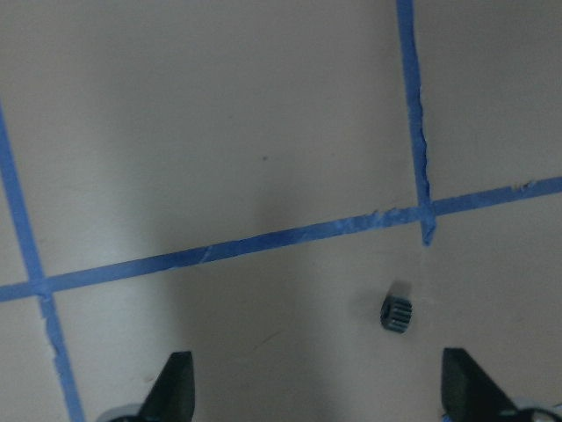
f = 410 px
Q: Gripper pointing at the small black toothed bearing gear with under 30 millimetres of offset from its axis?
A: no
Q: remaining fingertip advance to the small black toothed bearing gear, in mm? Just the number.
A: 94
